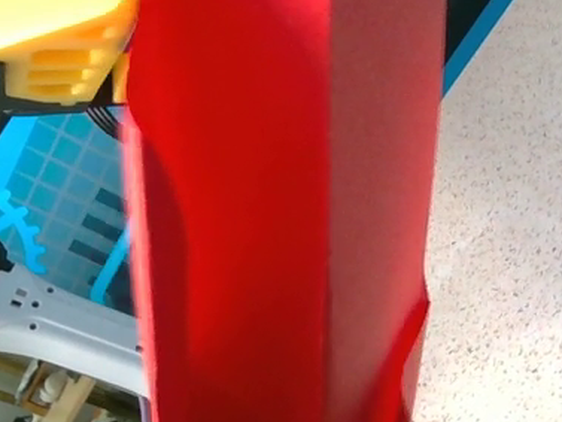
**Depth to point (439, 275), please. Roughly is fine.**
55 centimetres

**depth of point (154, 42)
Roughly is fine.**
6 centimetres

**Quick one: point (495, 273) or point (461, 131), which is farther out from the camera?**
point (461, 131)

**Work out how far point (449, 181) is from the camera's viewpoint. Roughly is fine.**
61 centimetres

